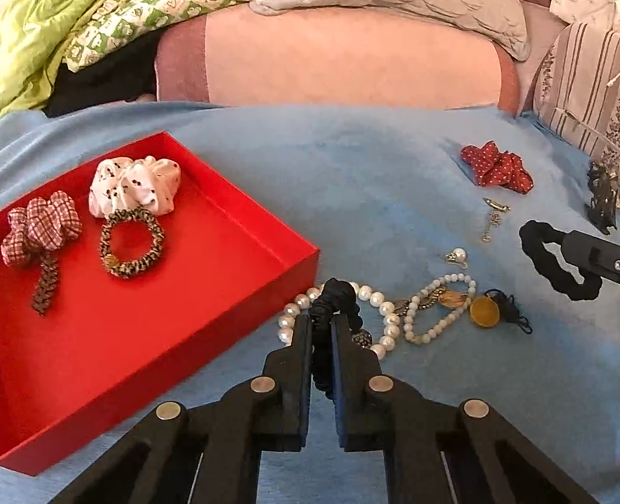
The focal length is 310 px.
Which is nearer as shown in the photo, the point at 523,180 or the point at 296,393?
the point at 296,393

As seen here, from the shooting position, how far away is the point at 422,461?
51 millimetres

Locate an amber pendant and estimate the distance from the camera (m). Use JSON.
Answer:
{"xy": [482, 311], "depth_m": 0.194}

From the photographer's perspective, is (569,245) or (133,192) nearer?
(569,245)

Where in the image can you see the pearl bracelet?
(377, 298)

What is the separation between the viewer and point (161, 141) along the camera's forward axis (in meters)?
0.291

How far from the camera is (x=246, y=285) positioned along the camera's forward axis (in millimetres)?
201

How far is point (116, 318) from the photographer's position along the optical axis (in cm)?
17.0

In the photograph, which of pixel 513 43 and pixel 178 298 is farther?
pixel 513 43

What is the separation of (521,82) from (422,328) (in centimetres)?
76.4

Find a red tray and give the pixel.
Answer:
(135, 360)

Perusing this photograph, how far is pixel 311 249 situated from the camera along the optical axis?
0.185m

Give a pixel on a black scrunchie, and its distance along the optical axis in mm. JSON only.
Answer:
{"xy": [552, 263], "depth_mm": 111}

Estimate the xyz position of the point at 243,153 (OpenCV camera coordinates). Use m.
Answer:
(-0.075, -0.111, 0.329)

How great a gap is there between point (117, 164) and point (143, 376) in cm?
21.2

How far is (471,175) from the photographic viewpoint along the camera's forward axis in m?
0.333

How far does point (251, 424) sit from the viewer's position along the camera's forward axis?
0.067 m

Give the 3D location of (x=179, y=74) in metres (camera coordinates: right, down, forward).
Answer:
(-0.230, -0.306, 0.432)

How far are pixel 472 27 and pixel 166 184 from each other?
2.271 ft

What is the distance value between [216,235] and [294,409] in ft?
0.593

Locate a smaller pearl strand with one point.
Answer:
(444,305)

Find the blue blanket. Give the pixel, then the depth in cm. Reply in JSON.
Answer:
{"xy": [374, 191], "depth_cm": 29.2}

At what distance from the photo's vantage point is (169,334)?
0.556 feet
